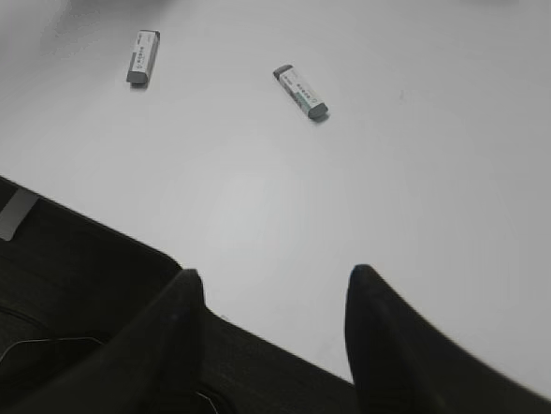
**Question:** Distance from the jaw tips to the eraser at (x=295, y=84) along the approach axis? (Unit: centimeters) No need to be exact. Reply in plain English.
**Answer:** Measured along the approach axis, the fingertips are short of the eraser at (x=295, y=84) by 30 cm.

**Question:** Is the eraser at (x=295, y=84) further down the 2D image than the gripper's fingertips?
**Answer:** No.

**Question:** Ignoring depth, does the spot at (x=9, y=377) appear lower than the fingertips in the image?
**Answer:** Yes.

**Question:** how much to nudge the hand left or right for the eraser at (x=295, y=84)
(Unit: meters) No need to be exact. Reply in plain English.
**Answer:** Compared with the fingertips, the eraser at (x=295, y=84) sits off to the side by 0.02 m to the right.

